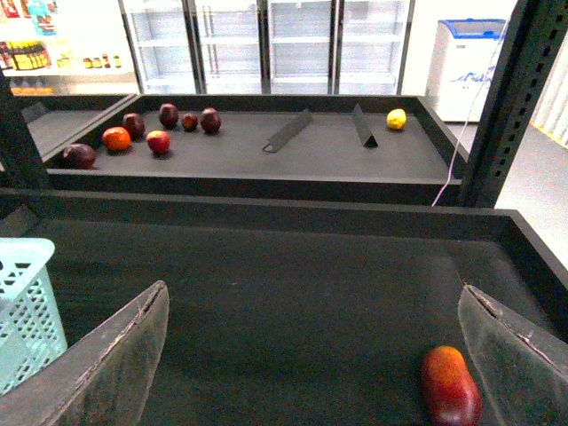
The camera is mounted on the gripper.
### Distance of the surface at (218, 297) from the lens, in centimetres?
64.4

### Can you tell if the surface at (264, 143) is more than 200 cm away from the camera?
No.

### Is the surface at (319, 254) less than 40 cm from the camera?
No.

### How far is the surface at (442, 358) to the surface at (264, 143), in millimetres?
905

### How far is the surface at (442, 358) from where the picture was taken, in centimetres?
48.7

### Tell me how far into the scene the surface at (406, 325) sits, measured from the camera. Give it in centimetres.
58.5

